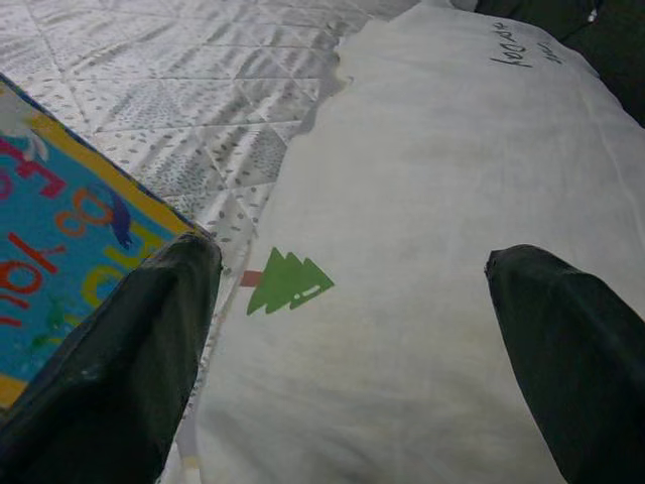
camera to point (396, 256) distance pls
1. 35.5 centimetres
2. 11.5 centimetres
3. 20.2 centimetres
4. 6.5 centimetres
3. 20.2 centimetres
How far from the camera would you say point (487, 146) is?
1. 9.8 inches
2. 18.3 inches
1. 9.8 inches
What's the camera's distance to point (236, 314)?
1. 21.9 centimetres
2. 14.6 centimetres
1. 21.9 centimetres
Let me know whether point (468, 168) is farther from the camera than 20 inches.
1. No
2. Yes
1. No
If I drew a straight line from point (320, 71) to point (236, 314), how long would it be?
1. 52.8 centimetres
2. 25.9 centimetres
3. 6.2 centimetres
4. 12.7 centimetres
1. 52.8 centimetres
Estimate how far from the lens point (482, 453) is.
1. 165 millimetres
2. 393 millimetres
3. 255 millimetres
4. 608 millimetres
1. 165 millimetres
